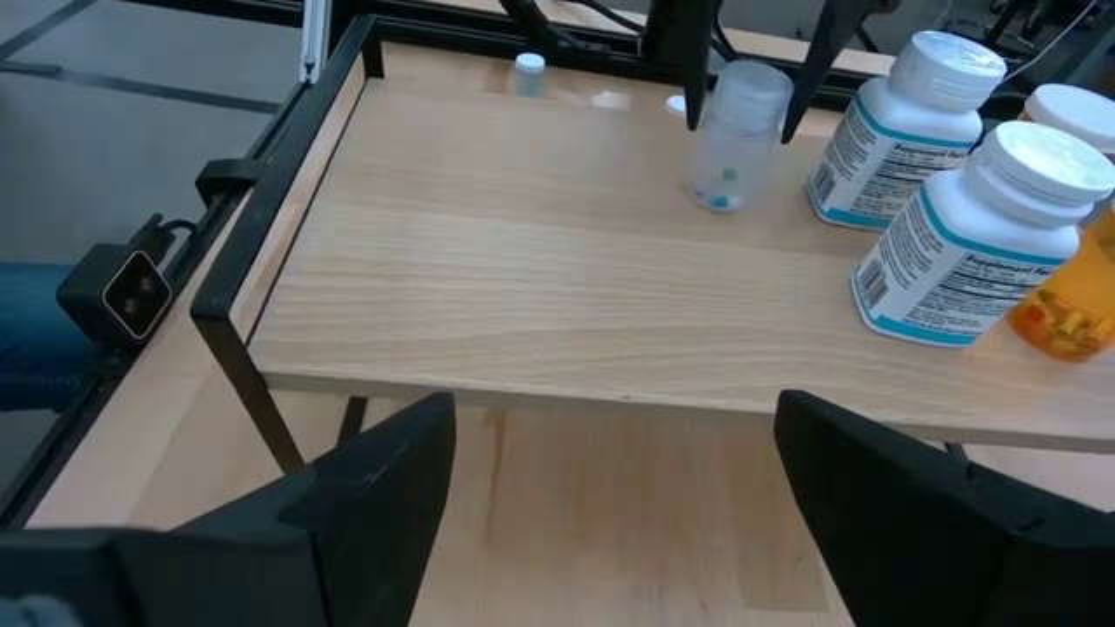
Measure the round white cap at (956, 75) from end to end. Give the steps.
Physical size ≈ 3.7 cm
Edge pixels: (901, 52), (991, 90)
Size in pixels = √((991 − 901)² + (90 − 52)²) = 98 px
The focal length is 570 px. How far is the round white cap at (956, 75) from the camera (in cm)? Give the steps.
Depth = focal length × physical size / size in pixels = 570 × 3.7 / 98 = 21.5 cm
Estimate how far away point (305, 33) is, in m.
0.556
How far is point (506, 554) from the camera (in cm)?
29.8
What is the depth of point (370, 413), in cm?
33.9
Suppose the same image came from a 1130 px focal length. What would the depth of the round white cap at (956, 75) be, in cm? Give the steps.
Depth = focal length × physical size / size in pixels = 1130 × 3.7 / 98 = 42.7 cm
